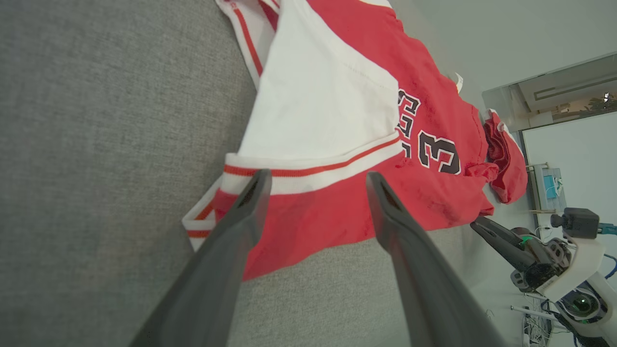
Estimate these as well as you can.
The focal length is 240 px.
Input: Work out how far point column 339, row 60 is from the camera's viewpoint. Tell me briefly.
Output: It's about 16.8 cm away.
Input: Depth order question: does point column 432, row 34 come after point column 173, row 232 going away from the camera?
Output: Yep
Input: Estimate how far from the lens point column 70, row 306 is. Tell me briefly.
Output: Estimated at 8.0 cm.
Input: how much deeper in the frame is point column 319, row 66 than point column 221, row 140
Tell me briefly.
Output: Close to 3.1 cm.
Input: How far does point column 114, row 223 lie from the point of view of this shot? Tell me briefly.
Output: Approximately 9.0 cm.
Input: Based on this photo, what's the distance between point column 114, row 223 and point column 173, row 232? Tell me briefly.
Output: About 2.2 cm.
